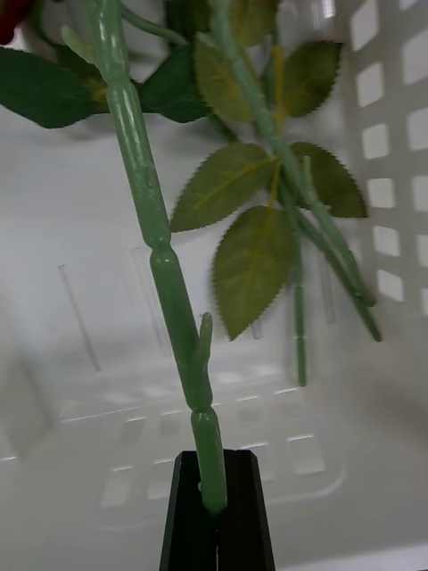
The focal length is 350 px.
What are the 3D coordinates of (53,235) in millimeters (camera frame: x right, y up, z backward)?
(-94, 31, -210)

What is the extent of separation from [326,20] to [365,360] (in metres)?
0.183

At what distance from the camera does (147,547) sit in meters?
0.154

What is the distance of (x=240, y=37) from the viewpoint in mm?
150

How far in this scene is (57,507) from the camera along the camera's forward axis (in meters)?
0.184

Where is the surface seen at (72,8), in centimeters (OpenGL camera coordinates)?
(-6.7, 13.6, -17.0)

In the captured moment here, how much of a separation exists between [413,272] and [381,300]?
0.115 ft

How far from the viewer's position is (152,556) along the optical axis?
5.91 inches

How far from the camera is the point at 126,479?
192mm

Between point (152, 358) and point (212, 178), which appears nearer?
point (212, 178)

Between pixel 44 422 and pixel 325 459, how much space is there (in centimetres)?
18.8

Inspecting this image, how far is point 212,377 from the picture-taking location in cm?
23.2

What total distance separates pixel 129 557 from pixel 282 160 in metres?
0.198

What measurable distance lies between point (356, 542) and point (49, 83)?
231mm

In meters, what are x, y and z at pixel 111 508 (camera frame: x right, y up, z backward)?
(-0.049, -0.113, -0.176)

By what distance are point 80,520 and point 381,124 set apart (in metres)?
0.240

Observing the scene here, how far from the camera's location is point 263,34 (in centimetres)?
15.0

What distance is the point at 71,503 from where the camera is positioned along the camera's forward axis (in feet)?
0.604

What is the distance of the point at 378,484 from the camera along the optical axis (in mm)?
152
